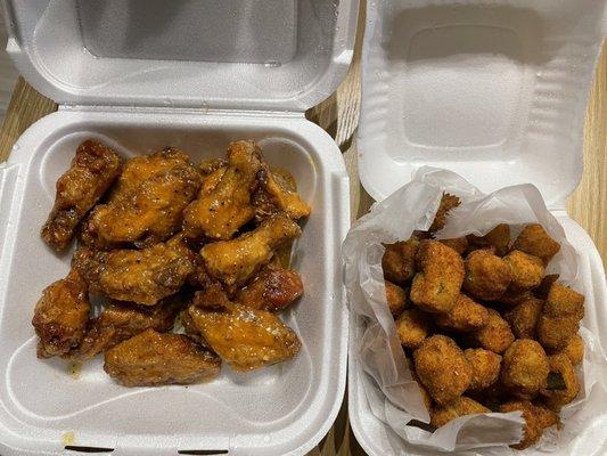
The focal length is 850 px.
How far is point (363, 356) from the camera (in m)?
0.533
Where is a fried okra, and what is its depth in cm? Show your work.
Pixel: (436, 277)
Edge pixels: (434, 311), (439, 242)
Size in pixels = sqrt((439 - 434)^2 + (311 - 242)^2) = 69 px
True size ≈ 4.3 cm
Distance from the camera = focal length * true size / size in pixels = 850 * 4.3 / 69 = 53.0 cm
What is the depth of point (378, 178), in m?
0.604
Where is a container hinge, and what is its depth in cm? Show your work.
Pixel: (183, 111)
Edge pixels: (58, 108), (304, 115)
Size in pixels = sqrt((304 - 58)^2 + (115 - 108)^2) = 246 px
True size ≈ 17.1 cm
Distance from the camera = focal length * true size / size in pixels = 850 * 17.1 / 246 = 59.1 cm
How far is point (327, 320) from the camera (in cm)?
54.1
